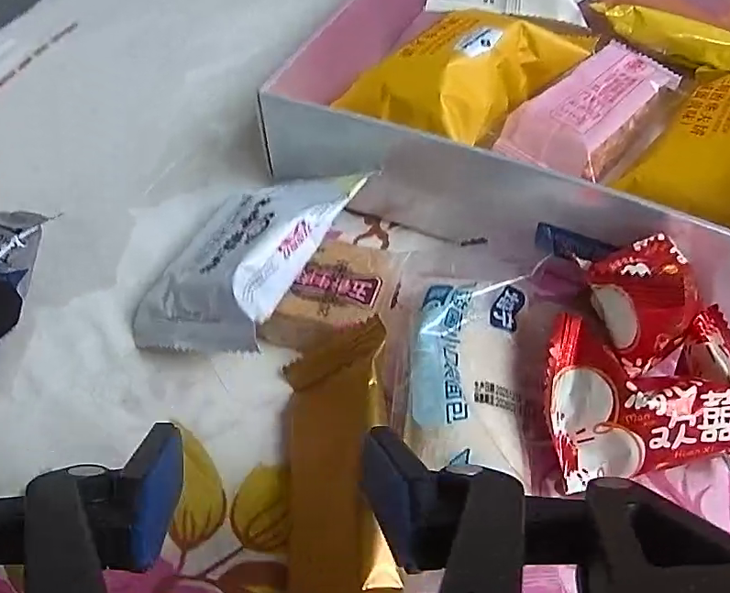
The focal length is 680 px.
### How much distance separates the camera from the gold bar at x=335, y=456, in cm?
Approximately 19.1 cm

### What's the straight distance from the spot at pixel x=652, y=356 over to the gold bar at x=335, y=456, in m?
Approximately 0.095 m

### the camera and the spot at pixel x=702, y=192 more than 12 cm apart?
Yes

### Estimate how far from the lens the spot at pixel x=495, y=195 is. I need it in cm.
Approximately 22.6 cm

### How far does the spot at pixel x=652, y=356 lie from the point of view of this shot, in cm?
Approximately 18.1 cm

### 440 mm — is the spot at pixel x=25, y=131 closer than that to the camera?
Yes

